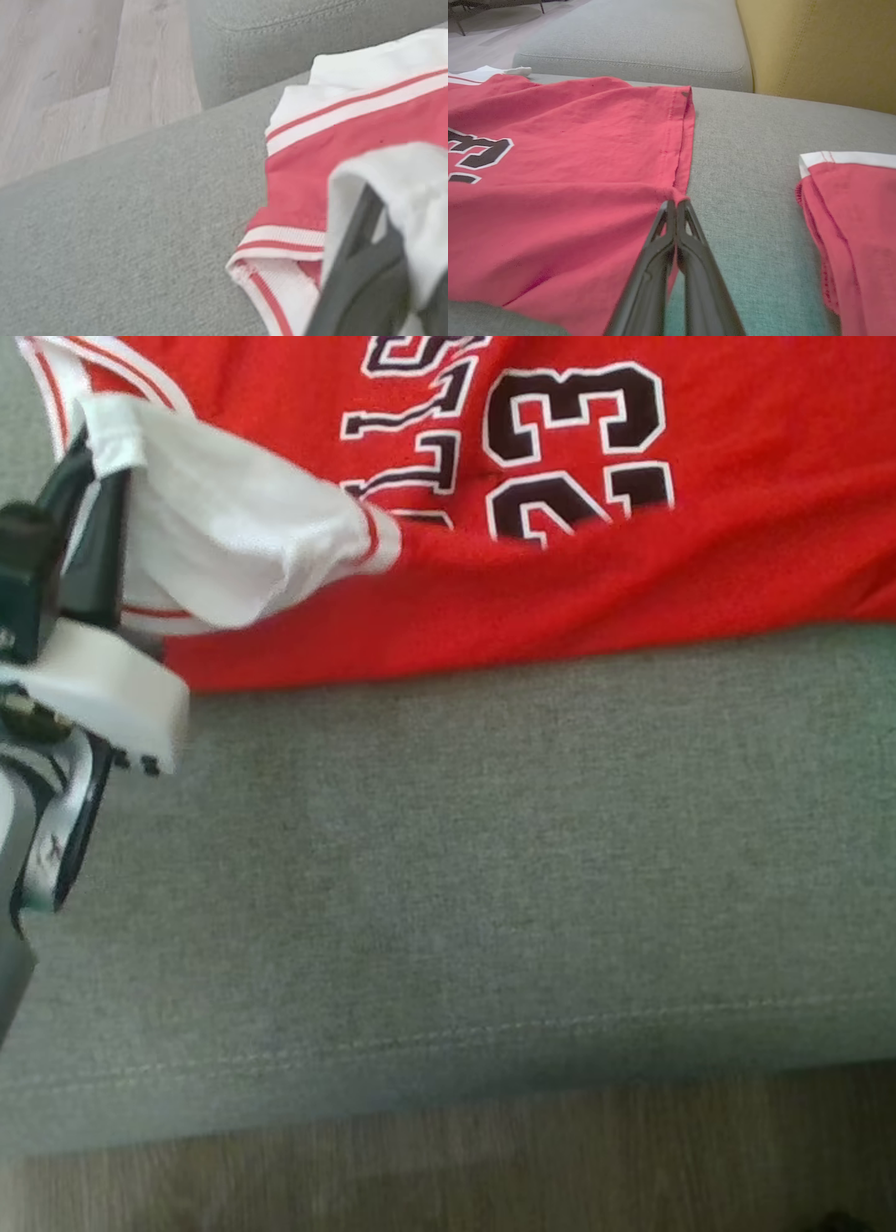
Looking through the camera, the spot at [117, 8] is about 60.9 inches away.
Looking at the spot at [92, 304] and the spot at [285, 4], the one further back is the spot at [285, 4].
Seen from the camera, of the spot at [104, 104] and the spot at [348, 146] the further one is the spot at [104, 104].
